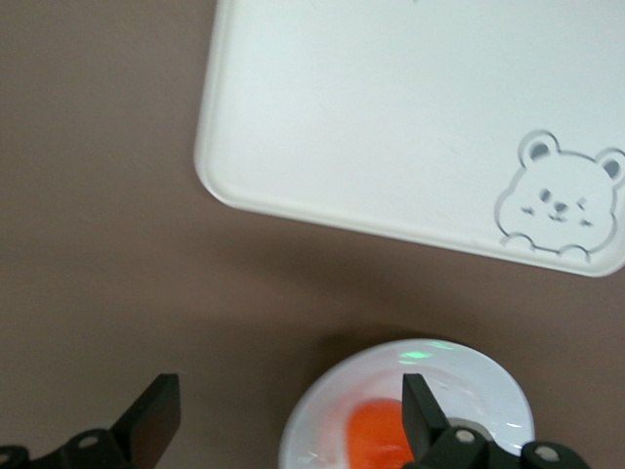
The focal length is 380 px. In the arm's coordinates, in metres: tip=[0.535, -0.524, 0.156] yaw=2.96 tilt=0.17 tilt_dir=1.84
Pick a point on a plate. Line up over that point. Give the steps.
Plate: pixel (474, 390)
Going straight down, the gripper lands at: (288, 267)
Error right in the picture ≈ 0.157 m
Error up in the picture ≈ -0.113 m
Picture right, in the arm's axes = (cos(yaw), sin(yaw)) = (cos(2.96), sin(2.96)) = (-0.984, 0.181)
Picture up, in the arm's axes = (-sin(yaw), cos(yaw)) = (-0.181, -0.984)
Move = error right × picture right + error up × picture up = 0.157 × (-0.984, 0.181) + (-0.113) × (-0.181, -0.984) = (-0.134, 0.140) m
Target = tip + move = (0.535, -0.524) + (-0.134, 0.140) = (0.401, -0.384) m
Length of the move = √((-0.134)² + 0.140²) = 0.194 m
Lined up to begin with (within 0.02 m)? 0.194 ≥ 0.02, so no
